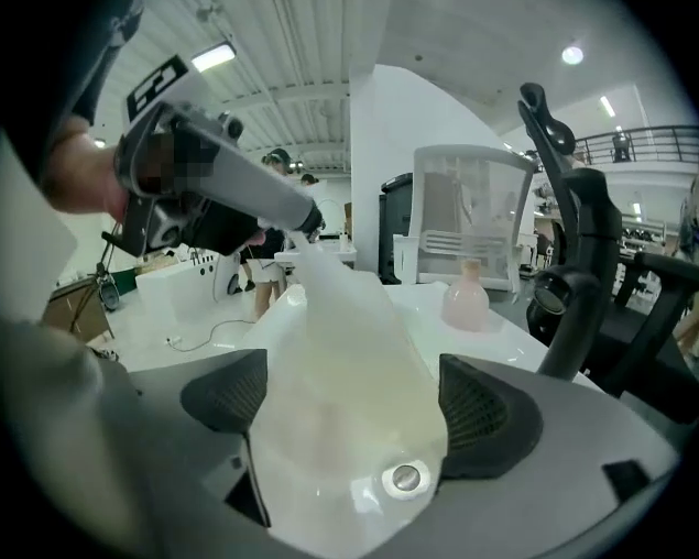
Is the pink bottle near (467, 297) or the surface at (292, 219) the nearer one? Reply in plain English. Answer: Between the pink bottle near (467, 297) and the surface at (292, 219), the one closer to the camera is the surface at (292, 219).
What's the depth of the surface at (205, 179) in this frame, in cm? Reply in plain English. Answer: Measured from the camera, the surface at (205, 179) is 6.5 cm away.
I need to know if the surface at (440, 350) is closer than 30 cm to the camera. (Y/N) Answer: Y
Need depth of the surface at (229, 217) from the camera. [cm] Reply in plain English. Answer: In this image, the depth of the surface at (229, 217) is roughly 11.4 cm.
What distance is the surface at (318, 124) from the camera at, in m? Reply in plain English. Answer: The distance from the camera to the surface at (318, 124) is 2.370 m.
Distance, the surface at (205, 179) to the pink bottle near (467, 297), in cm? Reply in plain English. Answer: A string stretched from the surface at (205, 179) to the pink bottle near (467, 297) would measure 32.3 cm.
